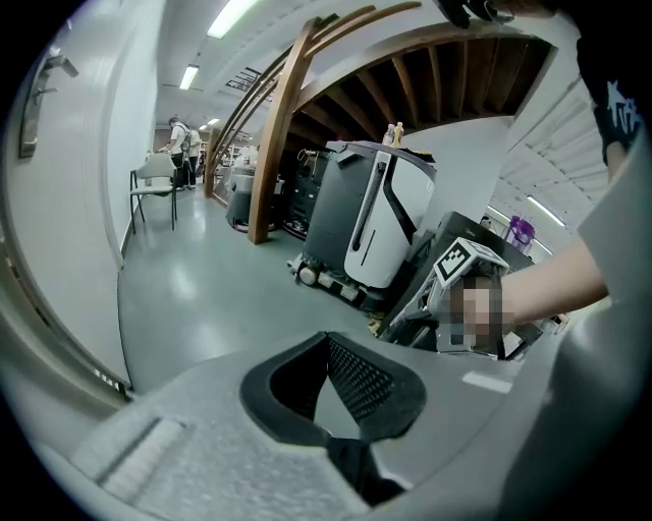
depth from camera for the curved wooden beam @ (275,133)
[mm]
Estimated at 1021 millimeters.
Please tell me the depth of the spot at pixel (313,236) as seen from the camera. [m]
Depth: 1.051 meters.
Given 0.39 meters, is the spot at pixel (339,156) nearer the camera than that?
no
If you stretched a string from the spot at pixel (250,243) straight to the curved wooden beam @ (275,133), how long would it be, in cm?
They're about 103.7 centimeters apart.
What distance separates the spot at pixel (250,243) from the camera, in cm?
Depth: 146.5 centimeters.
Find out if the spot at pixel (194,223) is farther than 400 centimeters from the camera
no
